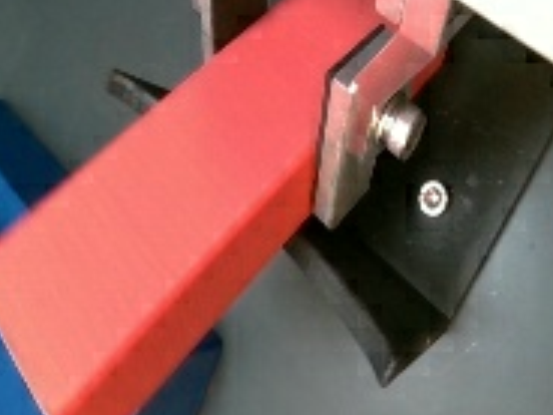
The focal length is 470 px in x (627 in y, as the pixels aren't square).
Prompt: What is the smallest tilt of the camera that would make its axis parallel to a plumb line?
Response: 30 degrees.

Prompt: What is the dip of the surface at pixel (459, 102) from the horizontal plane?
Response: 1 degree.

